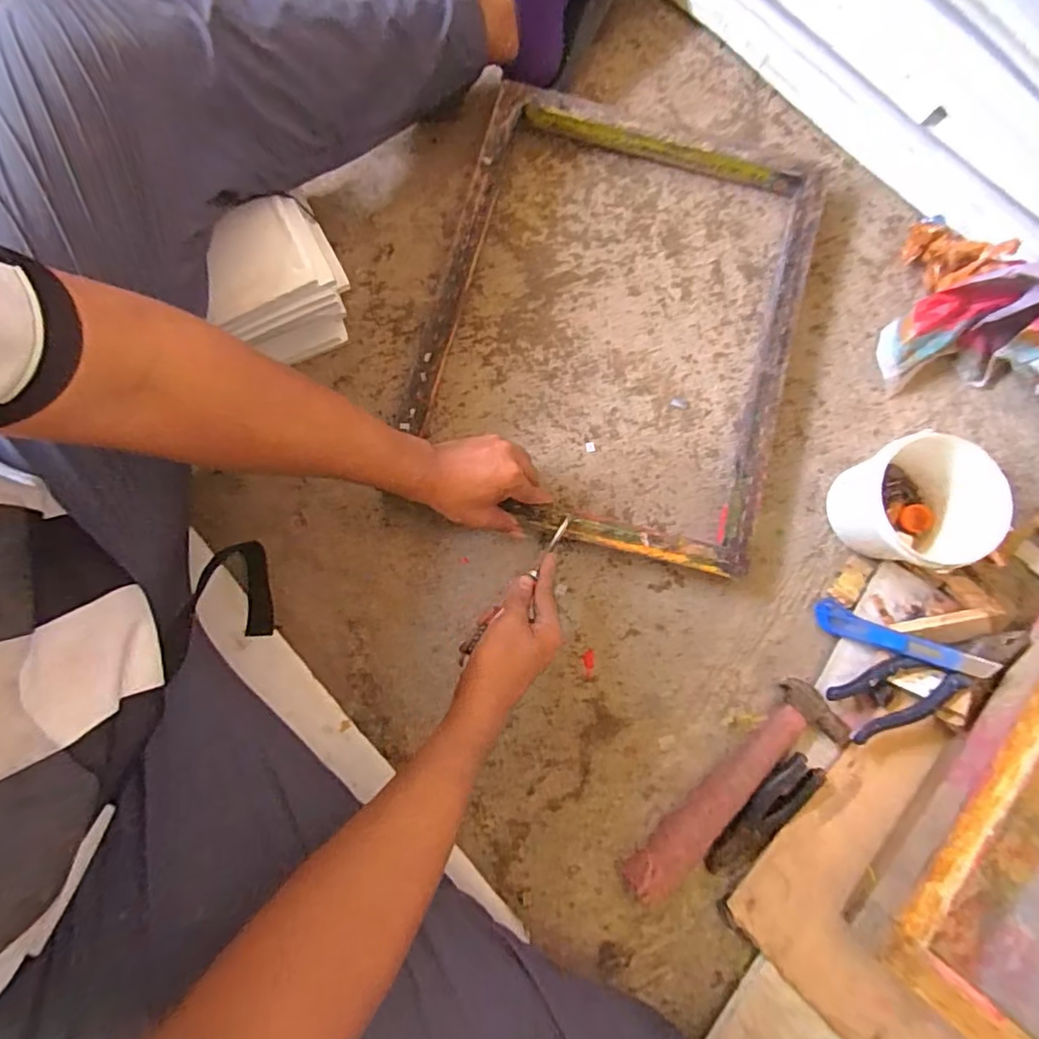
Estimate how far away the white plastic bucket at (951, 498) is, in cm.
58.6
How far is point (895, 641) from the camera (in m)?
0.585
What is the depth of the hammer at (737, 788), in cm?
57.3
